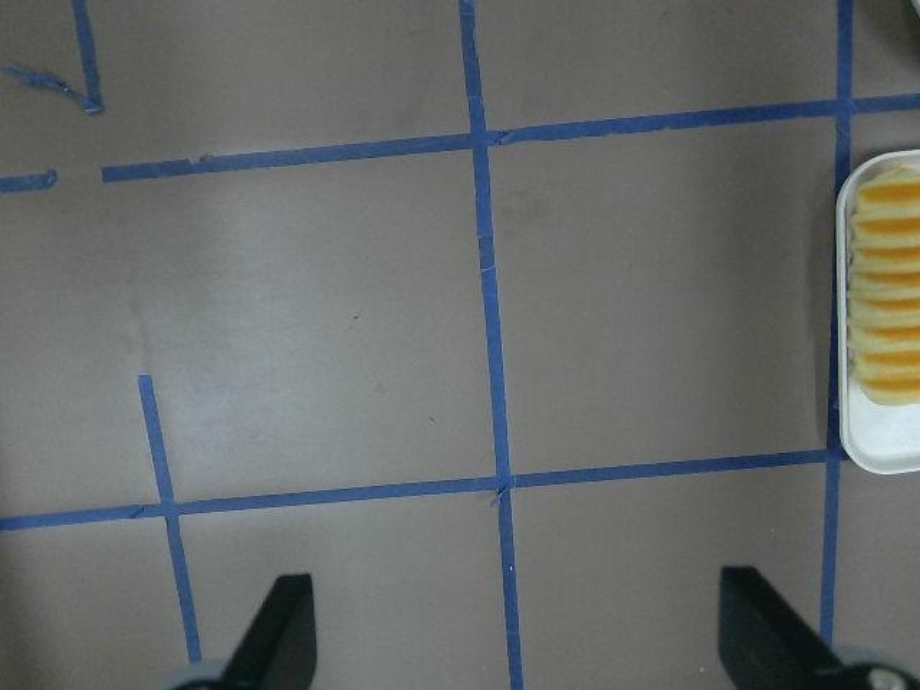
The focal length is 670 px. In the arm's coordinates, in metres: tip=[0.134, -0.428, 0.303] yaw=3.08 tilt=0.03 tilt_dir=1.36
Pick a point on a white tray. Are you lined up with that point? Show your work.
White tray: at (880, 434)
Spot straight below the gripper: (482, 366)
Offset right in the image ≈ 0.282 m
Offset up in the image ≈ -0.056 m
Image right, in the arm's axes = (cos(yaw), sin(yaw)) = (cos(3.08), sin(3.08)) = (-0.998, 0.062)
Image up, in the arm's axes = (-sin(yaw), cos(yaw)) = (-0.062, -0.998)
Move = offset right · image right + offset up · image up = 0.282 · (-0.998, 0.062) + (-0.056) · (-0.062, -0.998) = (-0.278, 0.073) m
Target = tip + move = (0.134, -0.428) + (-0.278, 0.073) = (-0.144, -0.355) m
Length of the move = √((-0.278)² + 0.073²) = 0.287 m
Lined up (within 0.02 m)? 0.287 ≥ 0.02, so no
